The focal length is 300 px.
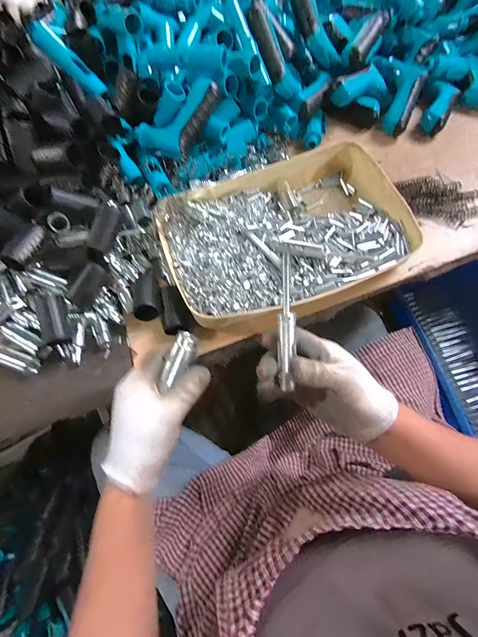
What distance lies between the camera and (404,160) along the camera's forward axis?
51.7 cm

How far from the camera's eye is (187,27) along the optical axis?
0.505m

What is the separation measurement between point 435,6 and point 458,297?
1.994ft

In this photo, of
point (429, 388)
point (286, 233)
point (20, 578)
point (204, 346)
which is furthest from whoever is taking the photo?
point (20, 578)

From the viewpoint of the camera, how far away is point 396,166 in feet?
1.690

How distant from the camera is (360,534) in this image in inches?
8.58

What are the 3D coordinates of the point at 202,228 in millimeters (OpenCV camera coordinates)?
(-55, -136, 450)

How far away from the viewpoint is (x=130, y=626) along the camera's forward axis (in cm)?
24.8

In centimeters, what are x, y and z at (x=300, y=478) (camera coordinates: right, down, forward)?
(9.2, 23.9, 44.8)

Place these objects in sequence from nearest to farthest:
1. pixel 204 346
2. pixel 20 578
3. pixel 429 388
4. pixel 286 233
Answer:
pixel 204 346 → pixel 286 233 → pixel 429 388 → pixel 20 578

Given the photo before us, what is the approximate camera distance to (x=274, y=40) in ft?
1.537

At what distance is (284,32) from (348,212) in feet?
1.069

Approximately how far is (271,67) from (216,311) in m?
0.418

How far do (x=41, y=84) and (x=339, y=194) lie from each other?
45.5 centimetres

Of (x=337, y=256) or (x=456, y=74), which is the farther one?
(x=456, y=74)

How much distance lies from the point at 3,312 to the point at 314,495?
467 millimetres

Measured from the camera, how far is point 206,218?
17.72 inches

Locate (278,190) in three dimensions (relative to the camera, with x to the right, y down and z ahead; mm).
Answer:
(65, -209, 486)

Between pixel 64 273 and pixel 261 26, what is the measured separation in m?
0.475

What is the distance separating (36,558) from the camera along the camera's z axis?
23.30 inches

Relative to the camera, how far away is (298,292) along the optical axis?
37.7cm

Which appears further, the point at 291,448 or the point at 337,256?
the point at 291,448
